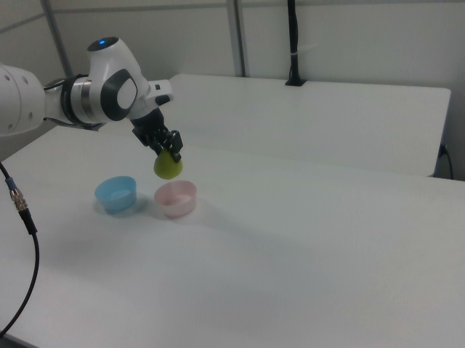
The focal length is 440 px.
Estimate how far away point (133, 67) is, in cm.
94.7
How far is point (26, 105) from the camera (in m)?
0.67
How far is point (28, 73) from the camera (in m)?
0.70
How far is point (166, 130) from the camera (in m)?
1.08
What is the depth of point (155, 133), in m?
1.08
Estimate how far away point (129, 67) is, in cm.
93.8
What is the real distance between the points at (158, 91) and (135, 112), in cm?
6.9
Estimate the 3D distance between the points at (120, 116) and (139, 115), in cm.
10.5
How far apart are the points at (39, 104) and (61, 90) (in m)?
0.22
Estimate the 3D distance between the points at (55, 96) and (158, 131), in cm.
25.5
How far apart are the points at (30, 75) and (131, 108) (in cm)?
31.1
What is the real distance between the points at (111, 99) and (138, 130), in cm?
19.1
